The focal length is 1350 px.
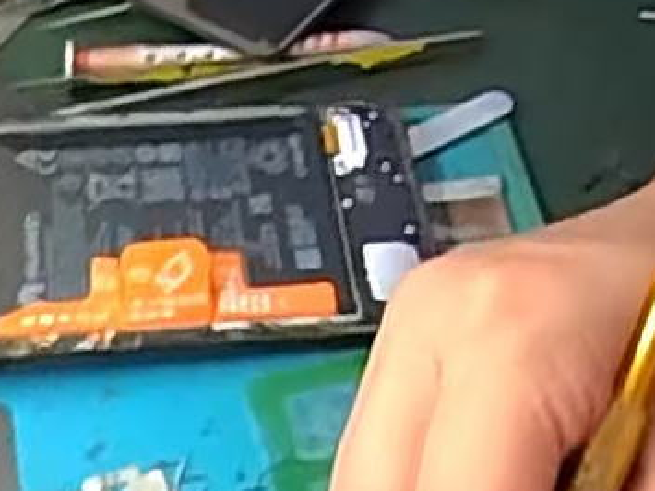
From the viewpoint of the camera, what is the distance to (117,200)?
0.34 metres

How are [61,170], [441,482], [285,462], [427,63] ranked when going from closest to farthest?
[441,482] → [285,462] → [61,170] → [427,63]

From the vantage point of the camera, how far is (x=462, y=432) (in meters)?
0.24

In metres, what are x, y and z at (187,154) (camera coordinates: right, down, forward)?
(-0.036, -0.024, 0.346)

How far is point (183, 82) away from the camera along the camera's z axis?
1.228ft

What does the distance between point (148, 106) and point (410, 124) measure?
0.07 meters

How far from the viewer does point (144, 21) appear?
39.4 centimetres

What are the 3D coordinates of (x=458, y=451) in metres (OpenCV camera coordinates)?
(0.022, 0.035, 0.238)

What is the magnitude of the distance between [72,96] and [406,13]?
10.2cm

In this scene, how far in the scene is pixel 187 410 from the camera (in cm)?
31.3

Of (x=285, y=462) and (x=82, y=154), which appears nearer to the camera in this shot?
(x=285, y=462)

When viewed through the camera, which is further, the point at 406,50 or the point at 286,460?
the point at 406,50

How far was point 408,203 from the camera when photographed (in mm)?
346

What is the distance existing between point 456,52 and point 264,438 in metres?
0.14

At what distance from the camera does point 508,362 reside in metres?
0.24

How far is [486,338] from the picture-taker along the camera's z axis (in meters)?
0.24

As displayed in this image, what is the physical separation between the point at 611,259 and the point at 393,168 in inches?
4.24

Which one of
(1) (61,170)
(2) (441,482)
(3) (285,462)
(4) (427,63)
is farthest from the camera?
(4) (427,63)

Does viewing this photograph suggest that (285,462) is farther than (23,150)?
No

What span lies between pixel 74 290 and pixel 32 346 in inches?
0.68

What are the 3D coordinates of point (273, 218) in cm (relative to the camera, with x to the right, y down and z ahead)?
(-1.3, -0.7, 33.7)

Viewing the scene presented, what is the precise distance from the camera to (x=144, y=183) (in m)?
0.34

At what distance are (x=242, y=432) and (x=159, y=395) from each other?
22 millimetres
